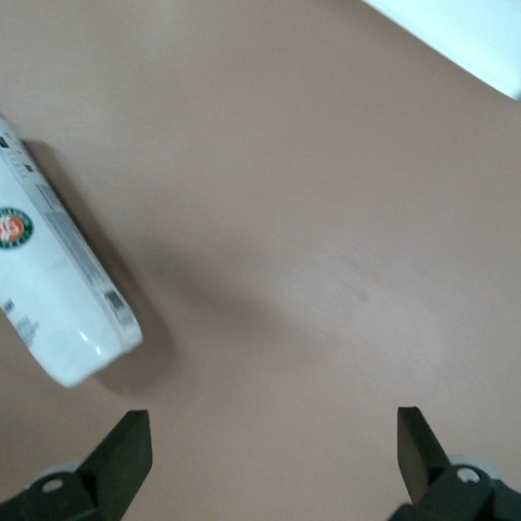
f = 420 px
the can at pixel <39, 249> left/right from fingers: 178mm to the left
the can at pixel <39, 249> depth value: 301mm
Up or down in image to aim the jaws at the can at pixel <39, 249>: Up
